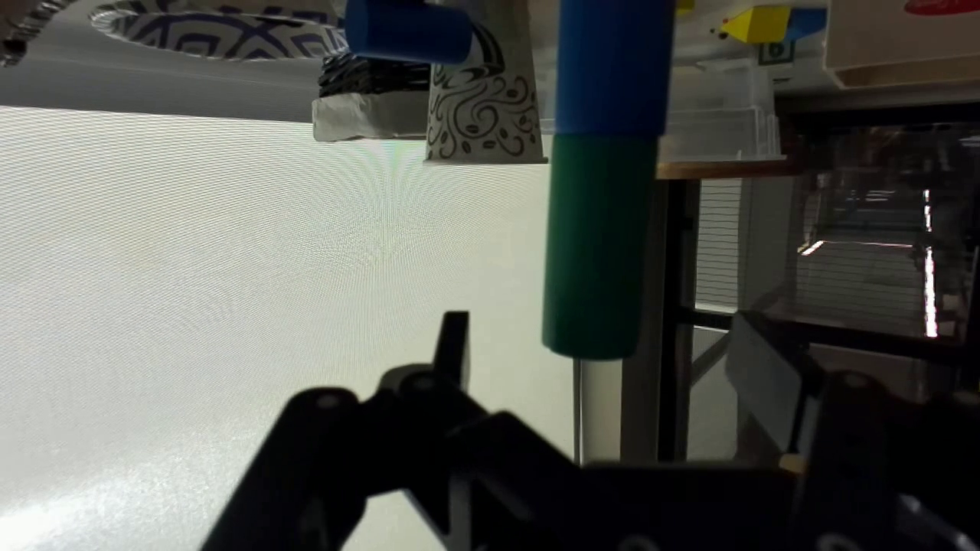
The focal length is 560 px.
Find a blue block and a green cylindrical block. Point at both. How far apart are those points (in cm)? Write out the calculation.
Blue block: pixel (400, 29), depth ≈ 28.1 cm
Green cylindrical block: pixel (603, 167), depth ≈ 14.2 cm
Gap in the image plane ≈ 12.2 cm
Depth gap = 28.1 - 14.2 = 13.9 cm
Straight-line distance = √(gap in the image plane² + depth gap²) = √(12.2² + 13.9²) = 18.5 cm
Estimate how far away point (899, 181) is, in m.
1.207
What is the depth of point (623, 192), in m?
0.143
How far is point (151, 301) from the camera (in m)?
0.599
